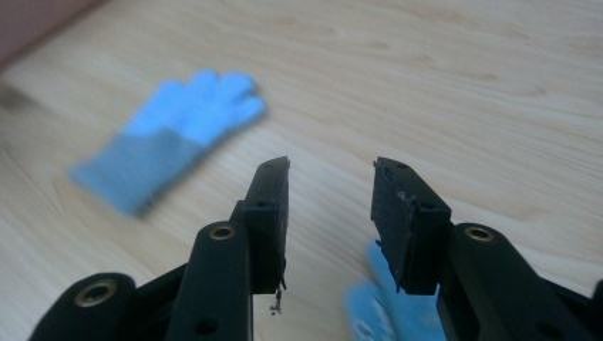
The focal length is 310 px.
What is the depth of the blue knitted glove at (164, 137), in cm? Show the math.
True size ≈ 13.0 cm
Edges: (95, 194), (243, 74)
Apparent size = √((243 − 95)² + (194 − 74)²) = 191 px
Distance = focal length × true size ÷ apparent size = 310 × 13.0 ÷ 191 = 21.1 cm
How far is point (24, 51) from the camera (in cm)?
28.9
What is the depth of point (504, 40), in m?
0.249
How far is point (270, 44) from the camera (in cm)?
26.9
